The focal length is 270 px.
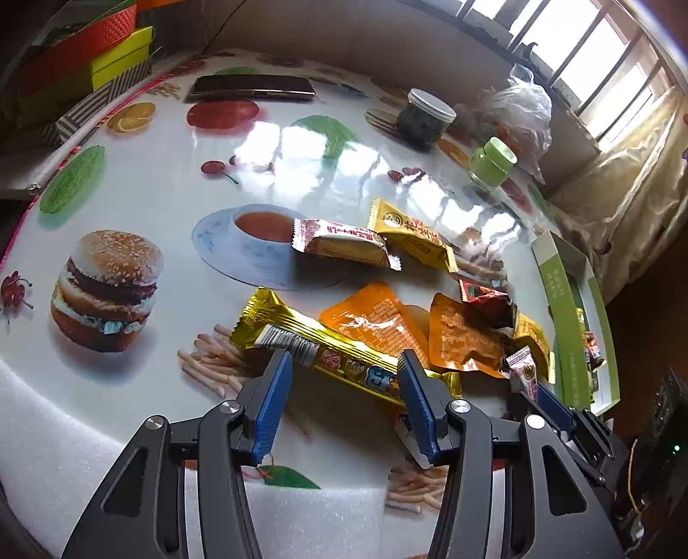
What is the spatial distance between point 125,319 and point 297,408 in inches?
4.52

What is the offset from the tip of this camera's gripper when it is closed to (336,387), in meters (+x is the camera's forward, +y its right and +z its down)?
(0.012, -0.003, 0.021)

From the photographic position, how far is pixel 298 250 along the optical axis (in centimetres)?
17.3

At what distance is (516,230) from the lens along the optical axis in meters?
0.295

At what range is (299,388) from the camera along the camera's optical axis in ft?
0.448

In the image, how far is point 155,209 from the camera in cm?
15.2

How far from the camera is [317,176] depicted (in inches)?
8.36

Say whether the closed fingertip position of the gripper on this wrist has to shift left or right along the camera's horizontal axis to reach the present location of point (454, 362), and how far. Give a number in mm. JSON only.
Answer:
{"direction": "right", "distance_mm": 78}

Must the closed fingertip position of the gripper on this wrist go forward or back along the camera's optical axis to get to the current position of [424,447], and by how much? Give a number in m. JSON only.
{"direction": "back", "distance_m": 0.059}

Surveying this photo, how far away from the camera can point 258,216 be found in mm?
175

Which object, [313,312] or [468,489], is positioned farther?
[313,312]

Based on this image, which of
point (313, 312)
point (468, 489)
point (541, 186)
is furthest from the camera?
point (541, 186)

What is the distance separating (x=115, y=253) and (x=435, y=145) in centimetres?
39.1

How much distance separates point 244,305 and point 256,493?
108mm

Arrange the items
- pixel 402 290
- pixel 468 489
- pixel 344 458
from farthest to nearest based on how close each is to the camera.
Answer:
pixel 402 290
pixel 344 458
pixel 468 489

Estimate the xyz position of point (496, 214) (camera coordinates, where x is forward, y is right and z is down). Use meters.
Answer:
(0.292, 0.201, -0.097)

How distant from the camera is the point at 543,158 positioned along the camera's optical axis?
1.683 ft

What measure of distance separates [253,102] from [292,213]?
0.188m

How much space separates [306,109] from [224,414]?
1.053 ft

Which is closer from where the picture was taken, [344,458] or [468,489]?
[468,489]

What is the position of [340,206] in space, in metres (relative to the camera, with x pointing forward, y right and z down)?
(0.203, -0.001, -0.065)

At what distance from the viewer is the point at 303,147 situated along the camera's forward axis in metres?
0.225

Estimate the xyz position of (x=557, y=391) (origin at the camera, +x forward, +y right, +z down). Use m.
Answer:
(0.198, 0.231, 0.111)

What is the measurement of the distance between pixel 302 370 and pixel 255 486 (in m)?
0.072

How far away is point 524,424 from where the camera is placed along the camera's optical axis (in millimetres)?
61

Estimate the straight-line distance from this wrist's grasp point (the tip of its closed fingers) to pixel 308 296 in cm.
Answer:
4.8

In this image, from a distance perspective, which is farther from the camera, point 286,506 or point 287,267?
point 287,267
